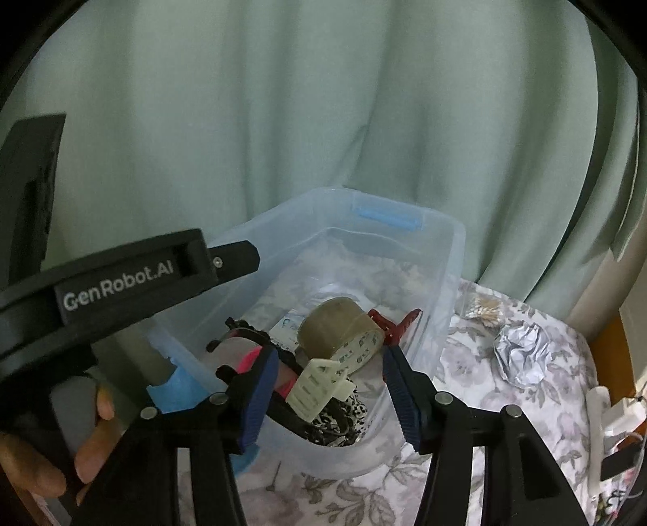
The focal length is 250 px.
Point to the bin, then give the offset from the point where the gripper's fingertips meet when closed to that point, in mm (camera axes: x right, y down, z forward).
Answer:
(452, 258), offset (110, -60, 73)

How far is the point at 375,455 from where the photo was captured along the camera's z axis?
3.37 inches

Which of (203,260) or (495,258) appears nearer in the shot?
(203,260)

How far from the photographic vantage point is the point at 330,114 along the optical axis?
32.6cm

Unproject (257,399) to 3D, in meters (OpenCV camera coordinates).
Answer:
(-0.026, 0.042, 0.082)

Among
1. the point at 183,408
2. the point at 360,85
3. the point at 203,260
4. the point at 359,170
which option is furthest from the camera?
the point at 359,170

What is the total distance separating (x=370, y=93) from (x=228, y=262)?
1.238 ft

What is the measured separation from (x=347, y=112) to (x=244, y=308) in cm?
34.8

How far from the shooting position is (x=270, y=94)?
0.308m

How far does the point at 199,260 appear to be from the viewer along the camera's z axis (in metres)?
0.071

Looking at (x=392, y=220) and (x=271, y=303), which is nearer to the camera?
(x=392, y=220)

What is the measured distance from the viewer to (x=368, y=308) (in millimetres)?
382

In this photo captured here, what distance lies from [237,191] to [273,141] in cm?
10.4

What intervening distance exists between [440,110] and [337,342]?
329mm

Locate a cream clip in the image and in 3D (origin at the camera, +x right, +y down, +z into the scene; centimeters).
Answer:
(320, 384), at (-0.5, 7.7, 18.1)

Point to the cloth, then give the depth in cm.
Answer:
[464,388], 26.5 cm

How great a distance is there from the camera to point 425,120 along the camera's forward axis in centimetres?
27.7

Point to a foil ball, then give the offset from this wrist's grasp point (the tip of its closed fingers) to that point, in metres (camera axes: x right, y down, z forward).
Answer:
(521, 352), offset (0.255, 0.054, 0.117)

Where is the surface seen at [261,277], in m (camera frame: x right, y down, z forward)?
(-0.086, -0.009, 0.317)

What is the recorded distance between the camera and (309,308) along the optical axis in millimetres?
381

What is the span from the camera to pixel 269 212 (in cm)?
27.2
